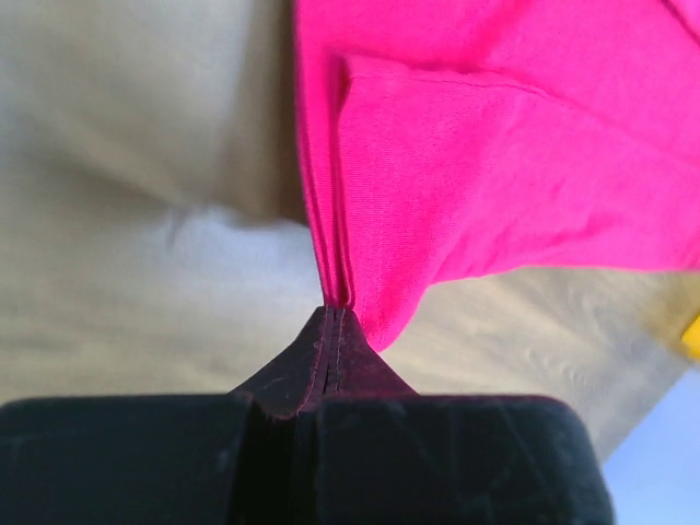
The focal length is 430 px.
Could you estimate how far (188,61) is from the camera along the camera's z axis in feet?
0.446

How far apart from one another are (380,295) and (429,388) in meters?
0.143

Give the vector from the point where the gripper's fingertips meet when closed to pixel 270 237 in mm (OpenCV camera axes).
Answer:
(-30, -29, 35)

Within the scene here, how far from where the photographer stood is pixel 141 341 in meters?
0.178

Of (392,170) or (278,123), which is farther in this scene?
(392,170)

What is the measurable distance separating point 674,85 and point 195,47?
0.295m

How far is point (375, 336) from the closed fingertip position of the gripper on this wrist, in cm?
6.7

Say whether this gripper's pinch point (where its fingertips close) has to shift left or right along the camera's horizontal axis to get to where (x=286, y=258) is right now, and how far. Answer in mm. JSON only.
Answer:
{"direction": "left", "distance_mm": 25}

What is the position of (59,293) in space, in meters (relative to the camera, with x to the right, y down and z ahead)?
(-0.105, 0.009, 0.152)

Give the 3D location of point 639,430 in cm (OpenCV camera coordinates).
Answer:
(53.4, 30.2, 78.9)

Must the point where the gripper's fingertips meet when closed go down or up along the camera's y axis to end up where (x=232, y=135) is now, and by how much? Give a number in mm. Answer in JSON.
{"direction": "up", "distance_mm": 65}

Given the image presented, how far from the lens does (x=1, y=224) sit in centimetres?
13.3

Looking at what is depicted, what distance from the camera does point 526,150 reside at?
234 mm

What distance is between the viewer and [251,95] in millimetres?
151

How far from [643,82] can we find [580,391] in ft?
1.203

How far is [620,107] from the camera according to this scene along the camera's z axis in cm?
26.0

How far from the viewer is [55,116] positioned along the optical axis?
0.126m

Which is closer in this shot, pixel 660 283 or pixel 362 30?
pixel 362 30

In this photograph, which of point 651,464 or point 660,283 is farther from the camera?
point 651,464

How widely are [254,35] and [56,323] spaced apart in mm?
125

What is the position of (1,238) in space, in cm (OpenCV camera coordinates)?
(-11.2, -0.9, 13.4)

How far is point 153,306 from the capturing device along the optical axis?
173 millimetres

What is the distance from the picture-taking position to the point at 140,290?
16.7 cm

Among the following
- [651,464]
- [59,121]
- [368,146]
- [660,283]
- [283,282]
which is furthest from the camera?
[651,464]

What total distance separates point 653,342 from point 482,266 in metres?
0.442

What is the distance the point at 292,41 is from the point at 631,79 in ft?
0.710

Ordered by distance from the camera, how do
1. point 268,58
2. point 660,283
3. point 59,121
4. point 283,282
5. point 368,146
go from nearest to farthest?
point 59,121 → point 268,58 → point 368,146 → point 283,282 → point 660,283
